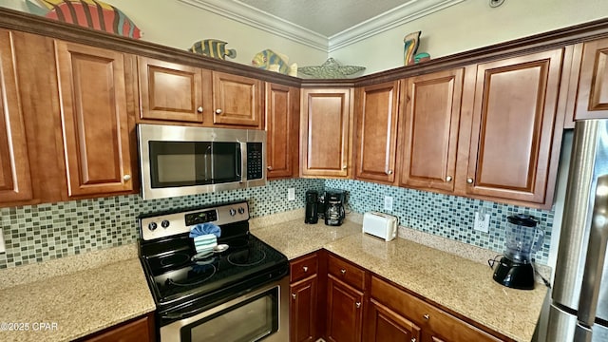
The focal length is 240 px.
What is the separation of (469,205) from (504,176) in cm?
45

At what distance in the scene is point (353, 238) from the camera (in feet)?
6.69

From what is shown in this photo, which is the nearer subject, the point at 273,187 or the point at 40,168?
the point at 40,168

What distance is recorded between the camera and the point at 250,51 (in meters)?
2.11

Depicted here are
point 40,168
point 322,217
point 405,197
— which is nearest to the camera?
point 40,168

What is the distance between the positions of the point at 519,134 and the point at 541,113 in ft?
0.40

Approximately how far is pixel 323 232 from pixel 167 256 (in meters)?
1.24

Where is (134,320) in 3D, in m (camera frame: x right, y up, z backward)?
(-0.79, -0.70, -1.12)

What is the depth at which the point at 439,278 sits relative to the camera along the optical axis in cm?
144

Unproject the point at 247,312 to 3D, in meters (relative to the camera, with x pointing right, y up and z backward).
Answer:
(-0.35, -0.89, -1.51)

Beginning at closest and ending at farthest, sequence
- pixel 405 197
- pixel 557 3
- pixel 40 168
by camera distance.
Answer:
pixel 40 168, pixel 557 3, pixel 405 197

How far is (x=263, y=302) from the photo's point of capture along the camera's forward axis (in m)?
1.58

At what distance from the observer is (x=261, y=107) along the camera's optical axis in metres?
1.81

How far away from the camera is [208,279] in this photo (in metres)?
1.38

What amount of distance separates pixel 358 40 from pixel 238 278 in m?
2.30

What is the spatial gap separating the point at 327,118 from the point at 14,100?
1.78 metres

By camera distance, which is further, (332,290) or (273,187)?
(273,187)

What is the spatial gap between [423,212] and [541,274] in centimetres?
73

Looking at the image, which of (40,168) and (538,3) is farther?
(538,3)

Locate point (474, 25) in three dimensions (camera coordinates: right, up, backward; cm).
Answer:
(118, 101, -165)

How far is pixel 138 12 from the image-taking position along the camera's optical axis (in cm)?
159

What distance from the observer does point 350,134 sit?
2039mm

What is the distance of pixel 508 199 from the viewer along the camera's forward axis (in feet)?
4.24
